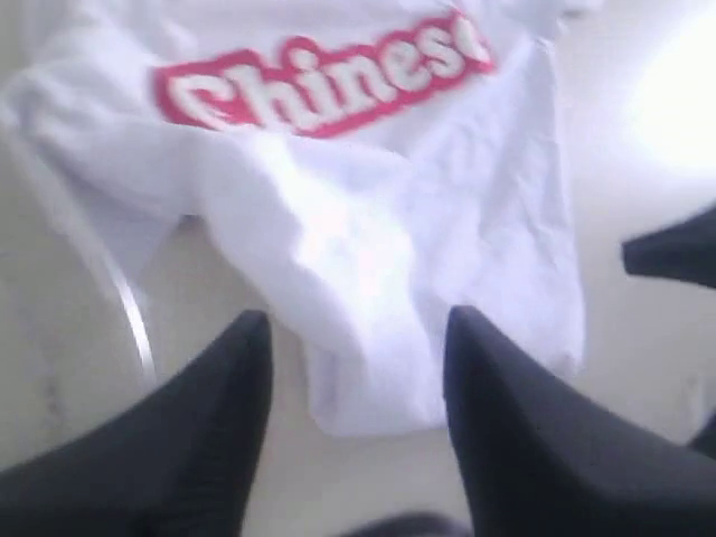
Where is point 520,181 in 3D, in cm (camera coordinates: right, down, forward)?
(14.9, -5.6, 49.9)

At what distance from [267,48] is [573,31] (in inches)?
13.36

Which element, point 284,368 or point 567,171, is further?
point 567,171

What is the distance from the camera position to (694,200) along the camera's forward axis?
587mm

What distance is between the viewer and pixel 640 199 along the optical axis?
55.5cm

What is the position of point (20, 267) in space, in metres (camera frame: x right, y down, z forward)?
(-0.196, 0.014, 0.325)

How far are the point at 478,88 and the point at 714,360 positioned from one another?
1.155 ft

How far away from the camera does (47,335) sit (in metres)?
0.322

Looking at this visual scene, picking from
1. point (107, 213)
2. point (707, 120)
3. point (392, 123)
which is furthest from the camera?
point (707, 120)

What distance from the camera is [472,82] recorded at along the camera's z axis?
0.509 m

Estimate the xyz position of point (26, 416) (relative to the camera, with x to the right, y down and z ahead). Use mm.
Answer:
(-183, 96, 308)

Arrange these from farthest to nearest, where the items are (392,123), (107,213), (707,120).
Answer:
(707,120) → (392,123) → (107,213)

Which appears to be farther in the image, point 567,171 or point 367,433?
point 567,171

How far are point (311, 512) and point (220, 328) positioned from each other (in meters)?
0.132

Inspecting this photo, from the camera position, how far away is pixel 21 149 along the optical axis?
34.2 centimetres

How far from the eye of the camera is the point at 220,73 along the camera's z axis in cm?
40.9

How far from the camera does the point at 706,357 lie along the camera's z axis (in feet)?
1.774

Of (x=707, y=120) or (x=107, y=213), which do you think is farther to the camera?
(x=707, y=120)

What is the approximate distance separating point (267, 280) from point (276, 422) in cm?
9.3

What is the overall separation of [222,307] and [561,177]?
33.6cm

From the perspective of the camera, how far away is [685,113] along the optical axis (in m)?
0.620

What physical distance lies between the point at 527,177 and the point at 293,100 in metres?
0.224

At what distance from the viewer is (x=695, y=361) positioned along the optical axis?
0.533 meters
